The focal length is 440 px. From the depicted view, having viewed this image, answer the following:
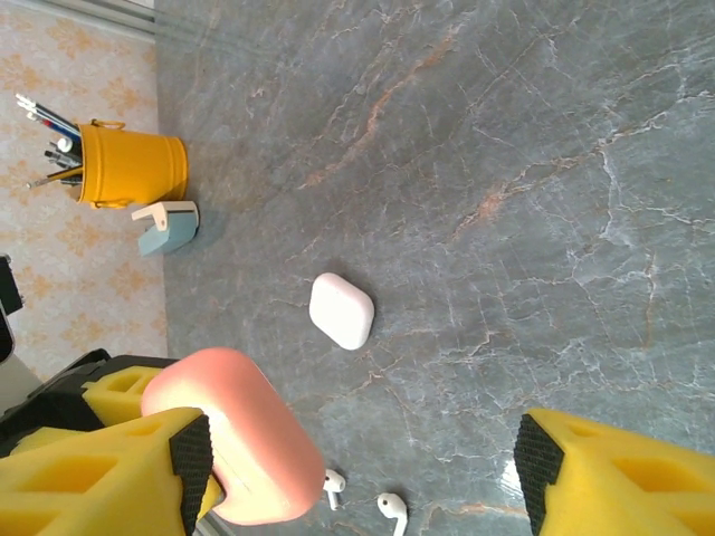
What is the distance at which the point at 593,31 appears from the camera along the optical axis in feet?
0.648

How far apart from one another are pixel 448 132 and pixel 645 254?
12.5cm

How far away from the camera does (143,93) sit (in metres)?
0.691

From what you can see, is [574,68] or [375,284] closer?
[574,68]

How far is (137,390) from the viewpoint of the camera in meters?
0.161

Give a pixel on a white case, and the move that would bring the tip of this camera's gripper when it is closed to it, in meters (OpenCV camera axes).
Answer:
[341,310], offset (-0.015, -0.002, 0.218)

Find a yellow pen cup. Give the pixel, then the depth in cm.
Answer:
[129, 165], 51.2 cm

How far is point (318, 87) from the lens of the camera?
1.146 feet

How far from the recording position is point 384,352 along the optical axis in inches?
12.11

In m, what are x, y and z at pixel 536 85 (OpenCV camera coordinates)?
(0.088, -0.090, 0.219)

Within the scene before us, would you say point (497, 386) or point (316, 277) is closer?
point (497, 386)

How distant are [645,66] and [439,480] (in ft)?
0.822

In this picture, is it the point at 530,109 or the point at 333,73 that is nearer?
the point at 530,109

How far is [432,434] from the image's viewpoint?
279 mm

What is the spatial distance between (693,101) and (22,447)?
272 millimetres

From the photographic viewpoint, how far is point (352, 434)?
1.110 feet

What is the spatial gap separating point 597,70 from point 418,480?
26.0 centimetres

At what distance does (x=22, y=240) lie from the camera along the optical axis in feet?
1.942

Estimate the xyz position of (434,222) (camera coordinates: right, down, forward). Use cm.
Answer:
(4.4, -2.6, 27.0)
